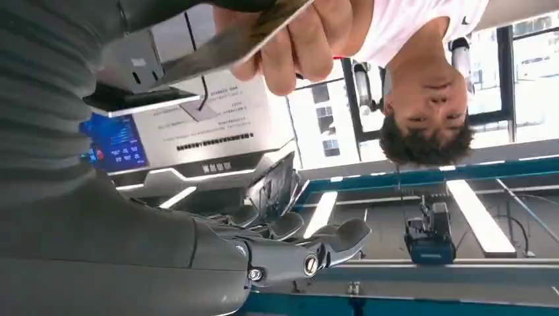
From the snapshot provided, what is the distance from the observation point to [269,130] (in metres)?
5.417

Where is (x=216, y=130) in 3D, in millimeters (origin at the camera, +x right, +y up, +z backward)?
(-1202, 571, -5417)

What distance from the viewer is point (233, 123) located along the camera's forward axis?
5374 millimetres

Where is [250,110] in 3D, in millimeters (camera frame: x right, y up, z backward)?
(-555, 918, -5331)

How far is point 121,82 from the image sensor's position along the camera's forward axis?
1.063 m

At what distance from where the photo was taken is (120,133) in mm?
5962

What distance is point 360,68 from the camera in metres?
1.911

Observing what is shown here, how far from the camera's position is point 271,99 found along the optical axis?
17.565 ft

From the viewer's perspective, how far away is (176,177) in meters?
5.742

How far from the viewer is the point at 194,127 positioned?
5437mm

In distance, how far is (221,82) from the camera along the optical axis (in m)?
5.208
